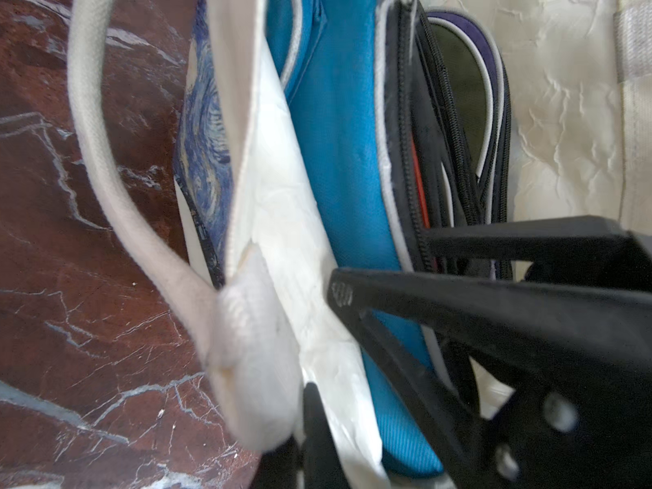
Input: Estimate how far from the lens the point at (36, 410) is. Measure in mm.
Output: Close to 131 millimetres.
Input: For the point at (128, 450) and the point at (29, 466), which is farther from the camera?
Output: The point at (128, 450) is deeper.
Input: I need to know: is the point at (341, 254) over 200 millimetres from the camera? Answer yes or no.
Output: no
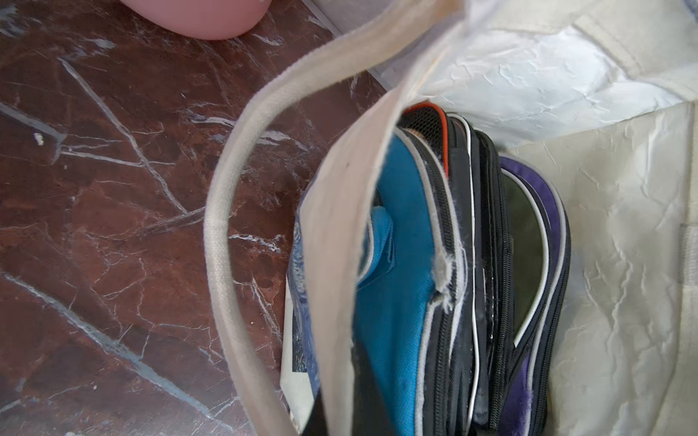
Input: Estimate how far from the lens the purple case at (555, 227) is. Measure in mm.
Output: Close to 185 millimetres.
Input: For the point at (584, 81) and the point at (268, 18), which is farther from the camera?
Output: The point at (268, 18) is deeper.
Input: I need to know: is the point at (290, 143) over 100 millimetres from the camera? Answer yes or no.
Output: yes
